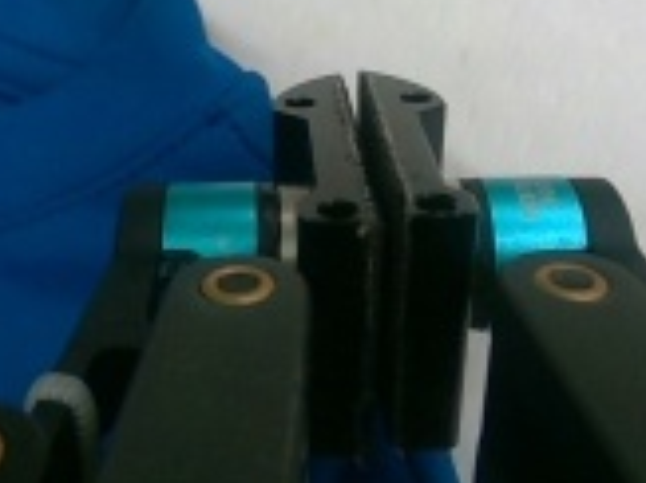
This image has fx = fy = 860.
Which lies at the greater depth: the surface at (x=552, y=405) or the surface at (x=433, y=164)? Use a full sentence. In terms of distance to the camera, between the surface at (x=552, y=405) and the surface at (x=433, y=164) the larger belongs to the surface at (x=433, y=164).
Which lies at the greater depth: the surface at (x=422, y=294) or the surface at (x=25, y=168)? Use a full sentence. In terms of distance to the camera, between the surface at (x=422, y=294) and the surface at (x=25, y=168) the larger belongs to the surface at (x=25, y=168).
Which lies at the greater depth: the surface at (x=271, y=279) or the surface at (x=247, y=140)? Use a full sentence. In terms of distance to the camera, between the surface at (x=271, y=279) and the surface at (x=247, y=140) the larger belongs to the surface at (x=247, y=140).
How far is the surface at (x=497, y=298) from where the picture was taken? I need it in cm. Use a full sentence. The camera sees the surface at (x=497, y=298) at a depth of 7.5 cm.
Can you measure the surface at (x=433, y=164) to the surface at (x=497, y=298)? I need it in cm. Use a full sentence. The 3D distance between the surface at (x=433, y=164) and the surface at (x=497, y=298) comes to 1.9 cm.
